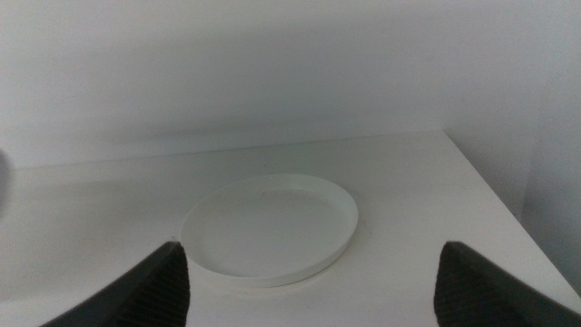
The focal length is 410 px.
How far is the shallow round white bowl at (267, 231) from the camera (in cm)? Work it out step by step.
Actual size ≈ 18.0 cm
Edges: (181, 230), (353, 230)
Size in pixels = 353 - 181 = 172 px
Depth = focal length * actual size / size in pixels = 410 * 18.0 / 172 = 42.9 cm
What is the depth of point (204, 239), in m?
0.440
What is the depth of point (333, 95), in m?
0.614
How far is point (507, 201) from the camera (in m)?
0.695
